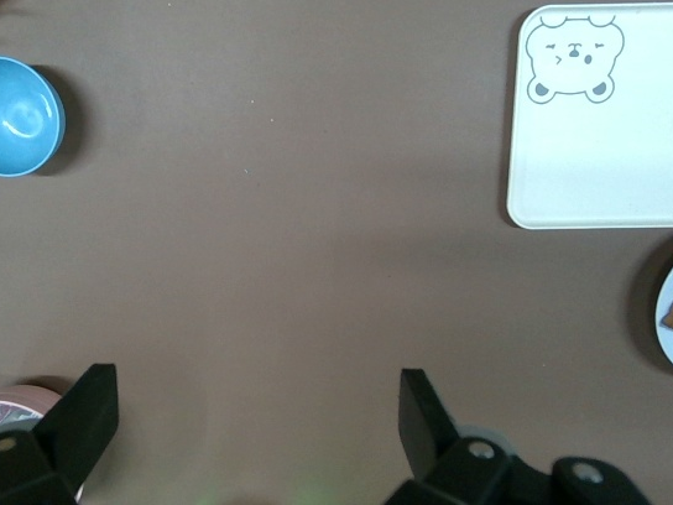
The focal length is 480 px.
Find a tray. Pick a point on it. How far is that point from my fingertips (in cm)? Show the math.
Where the fingertips would meet: at (259, 394), depth ~ 16.4 cm
Tray: at (598, 84), depth ~ 57.3 cm
Forward = object depth - fingertip depth = 57.3 - 16.4 = 40.9 cm
Right of the fingertips ~ 38.2 cm
Down from the fingertips ~ -21.7 cm
Distance = sqrt(forward**2 + right**2 + down**2) = sqrt(40.9**2 + 38.2**2 + (-21.7)**2) = 60.0 cm
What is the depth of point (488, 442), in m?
0.11
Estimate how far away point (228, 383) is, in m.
0.66
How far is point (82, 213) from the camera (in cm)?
61.7
